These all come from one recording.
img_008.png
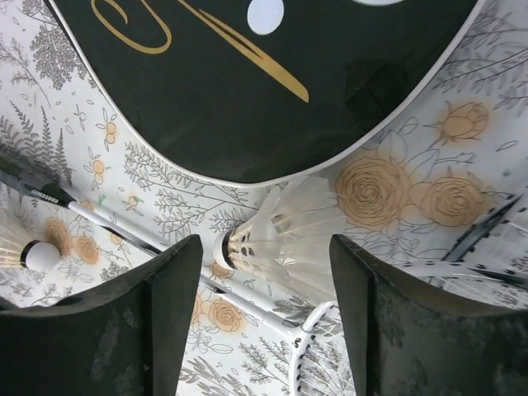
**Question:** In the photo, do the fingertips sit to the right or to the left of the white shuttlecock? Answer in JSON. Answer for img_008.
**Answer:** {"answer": "right"}

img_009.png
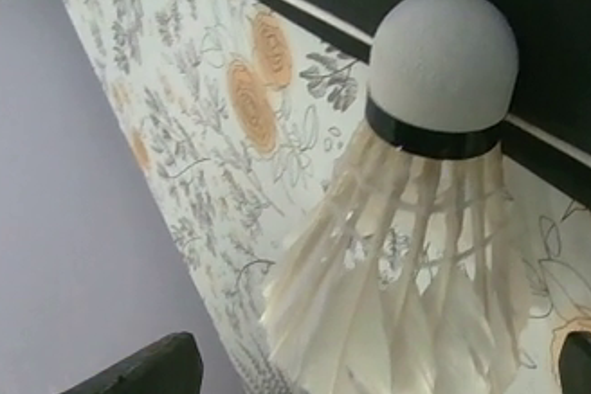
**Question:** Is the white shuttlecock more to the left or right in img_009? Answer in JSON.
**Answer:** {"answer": "right"}

